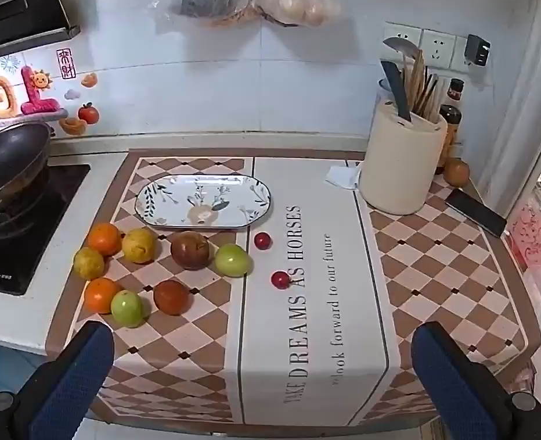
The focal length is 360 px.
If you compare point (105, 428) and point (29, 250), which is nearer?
point (29, 250)

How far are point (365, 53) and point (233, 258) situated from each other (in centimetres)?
53.0

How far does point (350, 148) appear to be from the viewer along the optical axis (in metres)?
0.894

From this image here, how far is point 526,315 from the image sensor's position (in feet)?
1.786

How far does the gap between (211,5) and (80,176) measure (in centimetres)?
53.3

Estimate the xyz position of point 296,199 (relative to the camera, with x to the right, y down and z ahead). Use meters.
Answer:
(0.055, -0.043, 0.762)

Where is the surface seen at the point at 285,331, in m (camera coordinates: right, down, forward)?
(0.025, 0.174, 0.544)

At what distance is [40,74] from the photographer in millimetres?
720

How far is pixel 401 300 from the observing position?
0.584m

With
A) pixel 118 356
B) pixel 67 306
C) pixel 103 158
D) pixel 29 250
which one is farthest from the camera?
pixel 103 158

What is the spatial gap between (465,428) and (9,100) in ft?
3.615

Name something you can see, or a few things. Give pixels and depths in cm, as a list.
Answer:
- cream utensil holder (404, 164): 65.2 cm
- empty patterned oval plate (149, 201): 72.9 cm
- phone (477, 213): 73.5 cm

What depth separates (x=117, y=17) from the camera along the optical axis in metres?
0.645

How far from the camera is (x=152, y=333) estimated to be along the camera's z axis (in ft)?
1.737

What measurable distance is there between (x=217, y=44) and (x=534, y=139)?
2.514 feet

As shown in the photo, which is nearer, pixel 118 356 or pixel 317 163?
pixel 118 356

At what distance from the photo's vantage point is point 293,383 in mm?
517

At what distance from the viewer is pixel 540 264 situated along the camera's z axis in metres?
0.703
